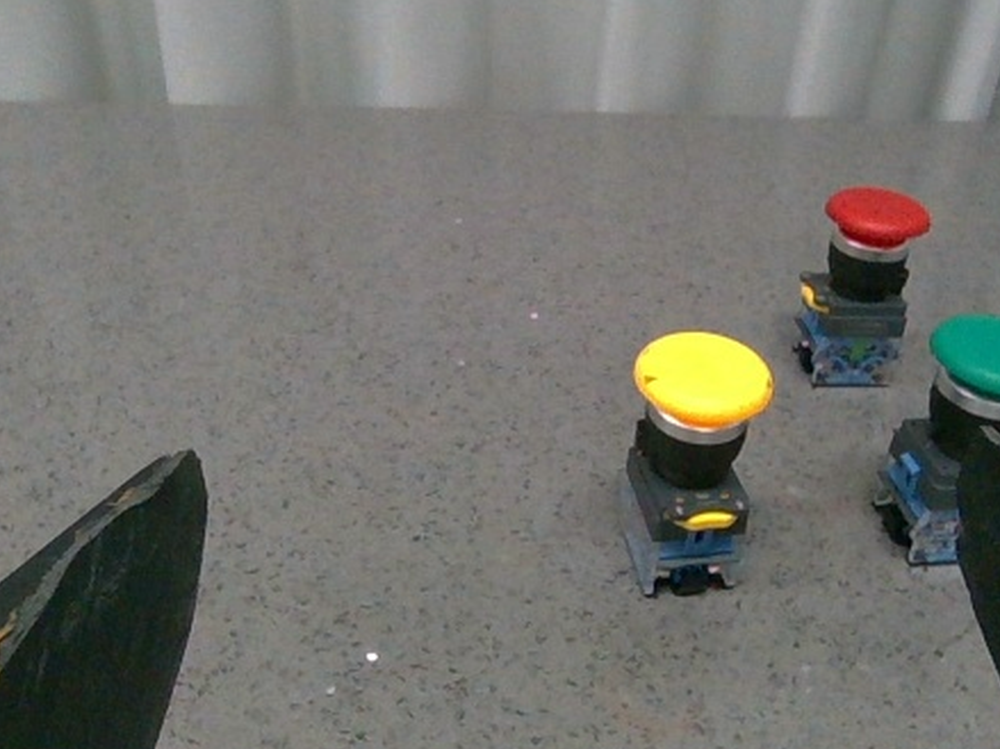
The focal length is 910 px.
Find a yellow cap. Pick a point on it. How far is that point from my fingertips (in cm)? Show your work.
Where the fingertips would meet: pixel (561, 474), depth ≈ 10.2 cm
Yellow cap: pixel (702, 381), depth ≈ 25.4 cm
Ahead = object depth - fingertip depth = 25.4 - 10.2 = 15.2 cm
Right of the fingertips ≈ 5.3 cm
Down from the fingertips ≈ 0.6 cm
Distance = sqrt(ahead^2 + right^2 + down^2) = sqrt(15.2^2 + 5.3^2 + 0.6^2) = 16.1 cm
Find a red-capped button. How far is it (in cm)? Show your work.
Pixel: (875, 217)
Opposite edges: (830, 217), (930, 217)
Size in the image = 930 - 830 = 100 px
Actual size ≈ 3.7 cm
Distance = focal length * actual size / size in the image = 910 * 3.7 / 100 = 33.7 cm
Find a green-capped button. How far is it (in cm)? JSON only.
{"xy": [996, 358], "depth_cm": 26.5}
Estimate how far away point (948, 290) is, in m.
0.45
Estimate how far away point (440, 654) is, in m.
0.26
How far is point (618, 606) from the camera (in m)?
0.28
